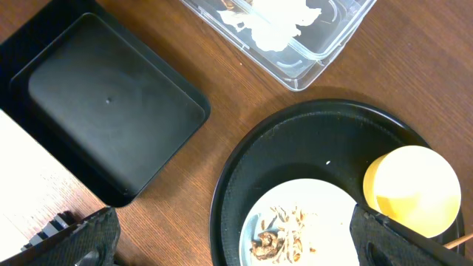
[request] Distance from the end of the fingers to the yellow bowl seen at (x=411, y=185), please.
[reply] 14.5 in.
[request] Say how far the tool tip is from the round black tray seen at (x=321, y=140).
[reply] 11.8 in.
[request] How far off are the gripper fingertips from the pale plate seen at (x=321, y=198)?
[reply] 11.2 in.
